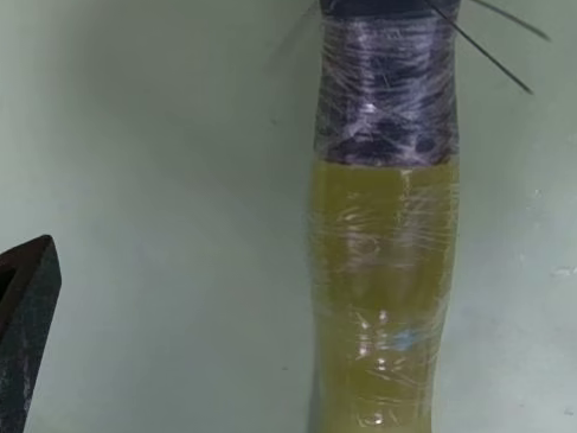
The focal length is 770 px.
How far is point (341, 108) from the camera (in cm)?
13.1
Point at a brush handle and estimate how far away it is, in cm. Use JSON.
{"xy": [384, 197], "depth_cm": 13.6}
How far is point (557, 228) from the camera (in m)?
0.164
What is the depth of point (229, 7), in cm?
15.3
